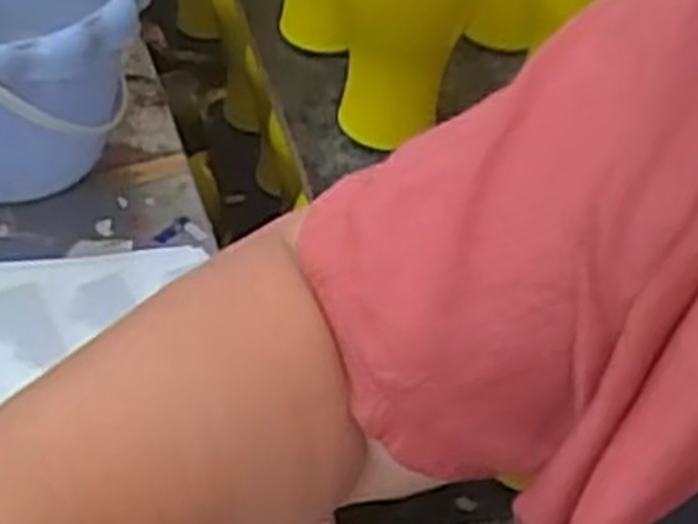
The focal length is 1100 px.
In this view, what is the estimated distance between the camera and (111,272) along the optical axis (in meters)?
0.561

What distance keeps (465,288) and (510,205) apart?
24mm

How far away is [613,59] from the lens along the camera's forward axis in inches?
10.73

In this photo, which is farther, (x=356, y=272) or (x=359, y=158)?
(x=359, y=158)

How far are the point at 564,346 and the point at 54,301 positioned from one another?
1.062ft

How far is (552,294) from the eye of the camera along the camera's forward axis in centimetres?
28.0

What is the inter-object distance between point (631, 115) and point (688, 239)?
3.2cm

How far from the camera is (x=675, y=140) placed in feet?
0.822

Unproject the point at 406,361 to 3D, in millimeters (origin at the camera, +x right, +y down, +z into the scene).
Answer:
(15, 27, 304)

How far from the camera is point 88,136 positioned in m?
0.562

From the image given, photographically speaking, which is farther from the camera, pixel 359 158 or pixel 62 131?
pixel 359 158

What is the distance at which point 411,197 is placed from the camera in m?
0.303

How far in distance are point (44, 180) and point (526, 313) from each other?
1.211 feet

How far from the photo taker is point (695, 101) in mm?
249

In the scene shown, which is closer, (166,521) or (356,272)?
(166,521)

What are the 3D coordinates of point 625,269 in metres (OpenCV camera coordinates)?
(0.062, 0.002, 0.260)

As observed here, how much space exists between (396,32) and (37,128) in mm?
275

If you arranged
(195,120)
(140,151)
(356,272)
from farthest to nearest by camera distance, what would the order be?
(195,120), (140,151), (356,272)

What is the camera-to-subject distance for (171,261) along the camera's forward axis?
57.3cm

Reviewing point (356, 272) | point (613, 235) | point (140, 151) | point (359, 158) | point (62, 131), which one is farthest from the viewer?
point (359, 158)

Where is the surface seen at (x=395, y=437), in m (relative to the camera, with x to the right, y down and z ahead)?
(0.013, 0.052, 0.327)

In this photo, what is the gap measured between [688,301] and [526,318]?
0.043 metres

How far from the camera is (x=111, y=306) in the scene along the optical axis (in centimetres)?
54.9
